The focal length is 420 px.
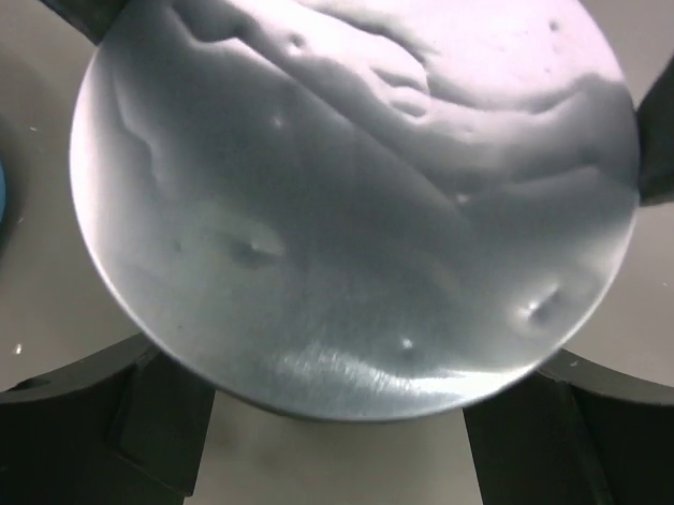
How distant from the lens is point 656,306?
15.5cm

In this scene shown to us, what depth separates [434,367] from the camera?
0.056 meters

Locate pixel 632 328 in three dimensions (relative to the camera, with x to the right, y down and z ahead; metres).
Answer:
(0.110, 0.028, 0.153)

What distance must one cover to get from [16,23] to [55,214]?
0.068 metres

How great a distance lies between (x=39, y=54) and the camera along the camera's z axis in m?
0.142

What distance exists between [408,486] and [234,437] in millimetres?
13

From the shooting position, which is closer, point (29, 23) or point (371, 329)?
point (371, 329)

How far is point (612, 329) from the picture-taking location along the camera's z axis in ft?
0.500

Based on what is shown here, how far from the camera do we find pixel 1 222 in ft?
0.440

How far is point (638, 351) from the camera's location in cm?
15.3

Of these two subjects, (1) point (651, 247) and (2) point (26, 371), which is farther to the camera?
(1) point (651, 247)

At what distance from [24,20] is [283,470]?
0.572ft

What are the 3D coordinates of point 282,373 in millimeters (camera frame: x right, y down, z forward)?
(-7, 16, 56)

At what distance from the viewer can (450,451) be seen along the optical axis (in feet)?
0.100

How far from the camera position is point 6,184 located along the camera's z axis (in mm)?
136

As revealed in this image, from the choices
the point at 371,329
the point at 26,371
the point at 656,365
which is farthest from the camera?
the point at 656,365

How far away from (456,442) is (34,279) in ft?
0.482
